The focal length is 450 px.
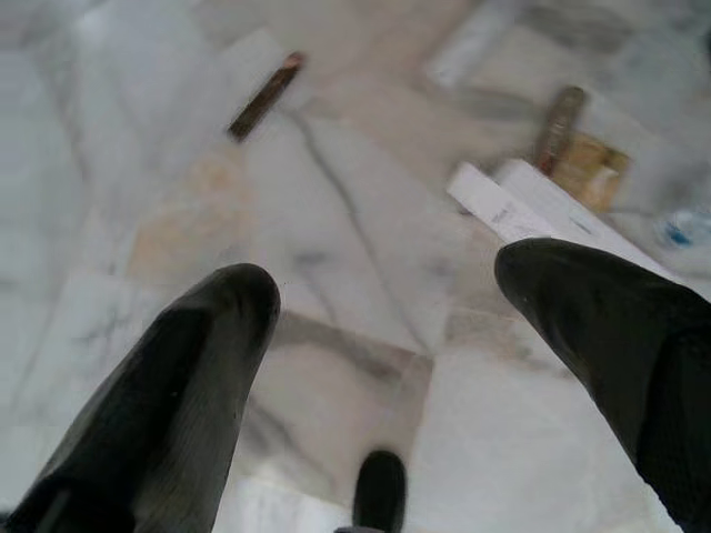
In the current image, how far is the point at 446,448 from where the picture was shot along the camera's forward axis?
0.646 meters

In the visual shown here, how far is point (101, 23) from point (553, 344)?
1.063 metres

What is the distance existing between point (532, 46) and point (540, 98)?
4.31 inches

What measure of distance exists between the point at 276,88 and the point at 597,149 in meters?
0.564

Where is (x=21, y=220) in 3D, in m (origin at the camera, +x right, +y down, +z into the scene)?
(-0.610, -0.078, 0.816)

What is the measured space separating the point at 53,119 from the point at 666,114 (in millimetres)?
1111

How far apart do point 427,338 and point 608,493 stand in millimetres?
320

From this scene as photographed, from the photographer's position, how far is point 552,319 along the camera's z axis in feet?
0.276

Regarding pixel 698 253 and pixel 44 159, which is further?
pixel 44 159

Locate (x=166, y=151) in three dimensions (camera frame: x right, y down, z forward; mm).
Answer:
(-345, -202, 814)

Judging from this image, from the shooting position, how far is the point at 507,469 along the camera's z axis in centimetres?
63.3

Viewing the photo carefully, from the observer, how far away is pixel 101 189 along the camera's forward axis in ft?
2.665

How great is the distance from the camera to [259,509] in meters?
0.656

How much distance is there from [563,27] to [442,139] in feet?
1.054

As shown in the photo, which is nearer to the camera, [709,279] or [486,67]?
[709,279]

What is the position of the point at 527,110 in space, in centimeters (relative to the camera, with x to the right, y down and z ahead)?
(30.0, -26.7, 78.6)

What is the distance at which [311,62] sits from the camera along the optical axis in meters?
0.830

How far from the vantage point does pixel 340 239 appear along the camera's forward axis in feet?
2.402

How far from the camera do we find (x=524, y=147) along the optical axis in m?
0.756

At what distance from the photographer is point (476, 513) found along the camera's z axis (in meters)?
0.626
